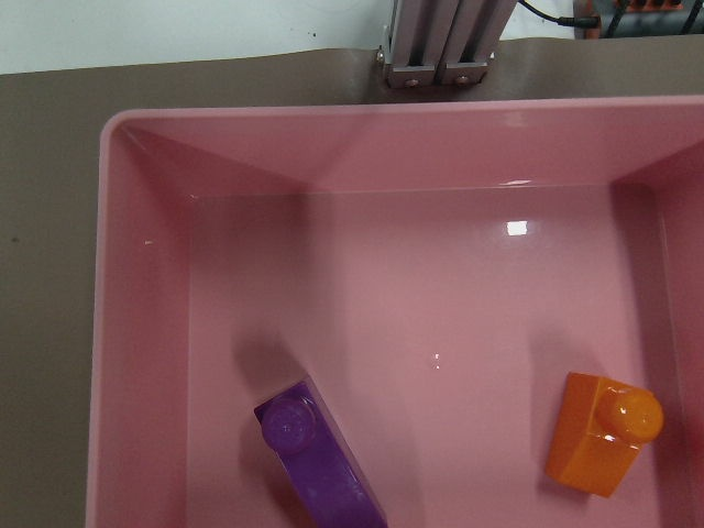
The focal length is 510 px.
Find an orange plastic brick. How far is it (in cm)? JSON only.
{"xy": [602, 435], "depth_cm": 27.3}
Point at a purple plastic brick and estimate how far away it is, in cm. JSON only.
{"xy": [319, 461], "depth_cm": 27.0}
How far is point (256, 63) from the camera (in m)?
0.35
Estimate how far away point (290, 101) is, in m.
0.34
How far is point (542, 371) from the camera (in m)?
0.32
